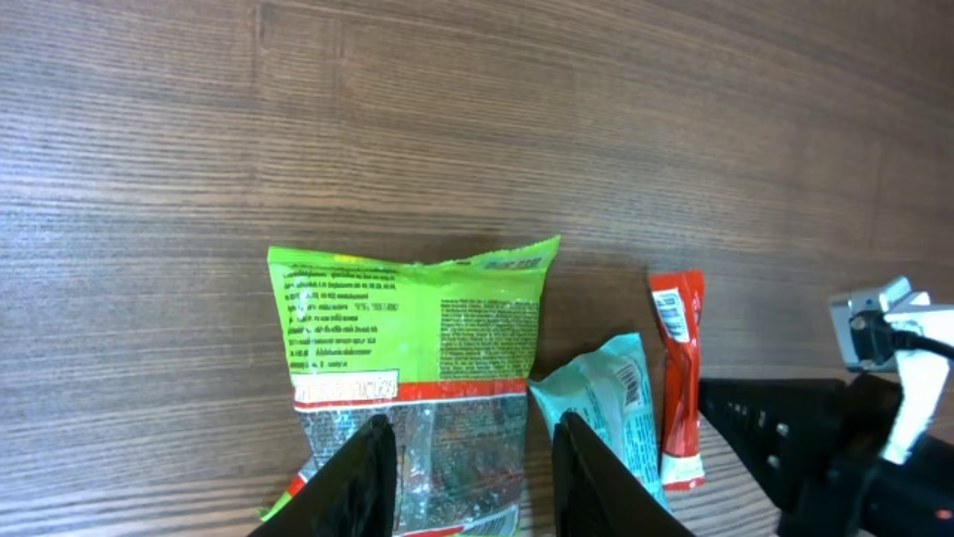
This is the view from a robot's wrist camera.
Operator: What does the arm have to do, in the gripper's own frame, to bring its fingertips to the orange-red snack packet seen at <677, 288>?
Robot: right by 12.3 cm; down by 6.9 cm; forward by 19.1 cm
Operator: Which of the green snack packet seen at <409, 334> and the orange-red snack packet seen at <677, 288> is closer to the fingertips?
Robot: the green snack packet
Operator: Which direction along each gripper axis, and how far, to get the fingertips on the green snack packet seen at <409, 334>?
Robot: left by 3.1 cm; down by 5.3 cm; forward by 11.6 cm
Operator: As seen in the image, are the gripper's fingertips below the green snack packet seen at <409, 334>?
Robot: yes
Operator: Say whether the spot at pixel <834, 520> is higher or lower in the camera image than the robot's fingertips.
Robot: lower
